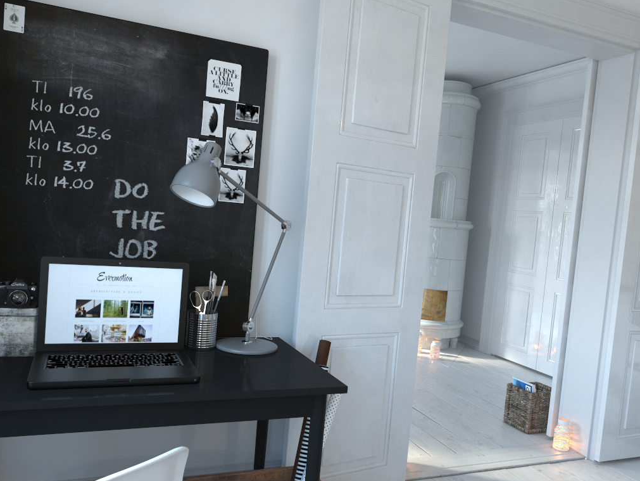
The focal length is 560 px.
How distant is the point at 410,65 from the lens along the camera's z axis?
2.46m

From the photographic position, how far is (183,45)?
213 cm

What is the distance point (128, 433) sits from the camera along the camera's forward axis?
2.21 m

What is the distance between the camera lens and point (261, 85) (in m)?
2.26

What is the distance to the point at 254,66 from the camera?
2.24 m

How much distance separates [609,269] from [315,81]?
81.4 inches

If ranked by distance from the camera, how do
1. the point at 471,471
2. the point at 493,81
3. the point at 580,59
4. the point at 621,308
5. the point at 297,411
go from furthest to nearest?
1. the point at 493,81
2. the point at 580,59
3. the point at 621,308
4. the point at 471,471
5. the point at 297,411

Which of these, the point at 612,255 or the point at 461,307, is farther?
the point at 461,307

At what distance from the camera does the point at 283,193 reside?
7.83 ft

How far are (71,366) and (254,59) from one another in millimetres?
1336

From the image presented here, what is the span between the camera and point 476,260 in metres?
6.13

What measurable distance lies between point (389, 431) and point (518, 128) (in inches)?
156

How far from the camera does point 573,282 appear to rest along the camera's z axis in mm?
3417

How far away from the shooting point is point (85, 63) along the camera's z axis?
2.01m

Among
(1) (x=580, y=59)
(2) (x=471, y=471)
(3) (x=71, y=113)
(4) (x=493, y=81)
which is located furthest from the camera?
(4) (x=493, y=81)

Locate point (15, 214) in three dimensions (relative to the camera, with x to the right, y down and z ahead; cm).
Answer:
(-106, -9, 195)

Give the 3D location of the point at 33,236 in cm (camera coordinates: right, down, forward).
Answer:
(-101, -2, 198)

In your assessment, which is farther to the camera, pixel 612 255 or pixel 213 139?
pixel 612 255

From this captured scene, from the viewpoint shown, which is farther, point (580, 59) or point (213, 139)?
point (580, 59)

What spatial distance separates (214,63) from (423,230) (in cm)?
115

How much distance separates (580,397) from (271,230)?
2.19 metres

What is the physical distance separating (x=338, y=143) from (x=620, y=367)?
2138mm

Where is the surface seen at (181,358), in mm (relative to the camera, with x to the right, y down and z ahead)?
(-436, 372, 1766)
